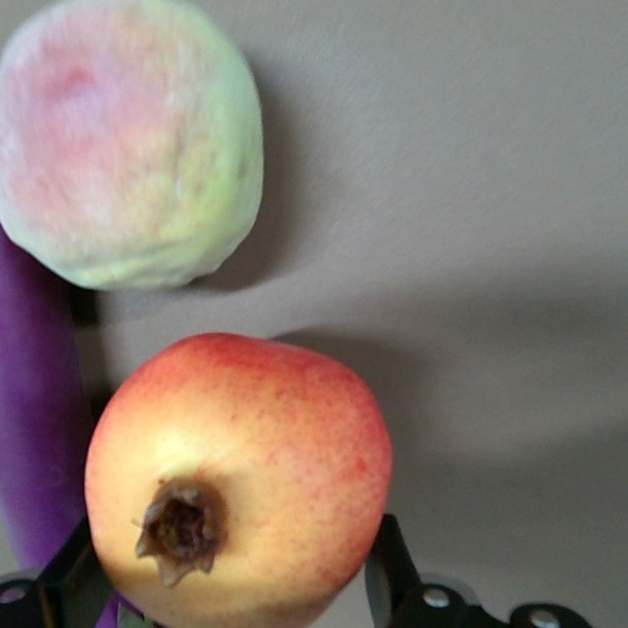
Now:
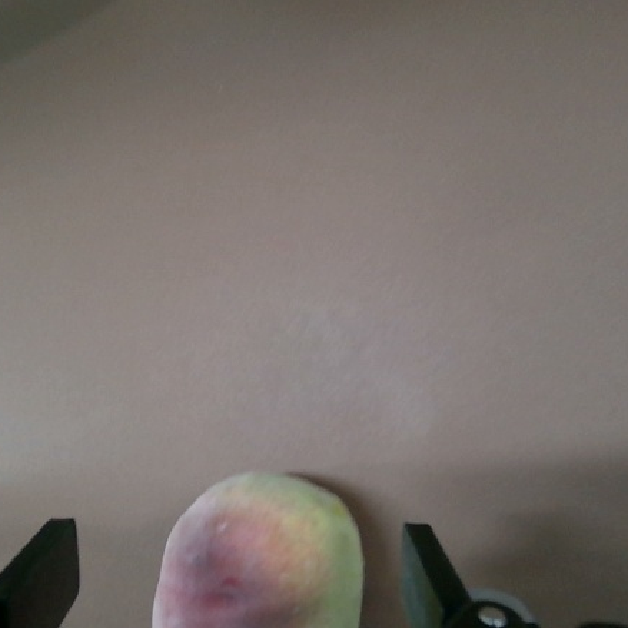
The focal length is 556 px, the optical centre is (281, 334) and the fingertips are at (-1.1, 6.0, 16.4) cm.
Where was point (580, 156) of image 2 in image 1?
out of view
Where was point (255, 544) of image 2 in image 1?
[106, 25]
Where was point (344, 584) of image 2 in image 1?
[234, 88]
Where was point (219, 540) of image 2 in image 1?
[56, 27]
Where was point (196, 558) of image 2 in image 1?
[28, 57]
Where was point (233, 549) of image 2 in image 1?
[77, 34]
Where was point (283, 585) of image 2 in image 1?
[151, 69]
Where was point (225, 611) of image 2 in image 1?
[74, 109]
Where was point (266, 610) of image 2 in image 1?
[130, 99]
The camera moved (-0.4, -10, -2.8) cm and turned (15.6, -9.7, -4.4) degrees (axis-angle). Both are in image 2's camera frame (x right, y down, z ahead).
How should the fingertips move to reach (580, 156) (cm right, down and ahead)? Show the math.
In image 1: out of view, so can't triangulate
Depth by eye ≈ 20.9 cm
Right of the camera ≈ 11.4 cm
Down from the camera ≈ -6.8 cm
From the fingertips = (right, down, depth) − fingertips = (11.4, -6.8, 20.9) − (-1.1, 6.0, 16.4) = (12.5, -12.8, 4.5) cm
Is that point where the fingertips would close? no
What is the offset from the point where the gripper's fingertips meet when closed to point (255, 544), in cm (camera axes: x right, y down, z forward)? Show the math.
In image 1: (106, 25)
Lens distortion: small
With the camera's turn undone = (106, 25) rotated by (-15.6, 9.7, 4.4) degrees = (233, 200)
Parallax in y = 200 − 544 = -344 px
Pixels from centre = 200 − 334 = -134 px
Depth = (focal length × move down − pixels from centre × move ahead) / parallax = (556 × (-10) − (-134) × (-2.8)) / (-344) = (-5560 − 375.2) / (-344) = -5935.2 / (-344) = 17.3 cm
Right of the camera = (x − centre x) × depth / focal length = (255 − 281) × 17.3 / 556 = -0.8 cm
Down from the camera = (y − centre y) × depth / focal length = (544 − 334) × 17.3 / 556 = 6.5 cm
From the fingertips = (right, down, depth) − fingertips = (-0.8, 6.5, 17.3) − (-1.1, 6.0, 16.4) = (0.3, 0.5, 0.9) cm
Is that point where the fingertips would close? maybe
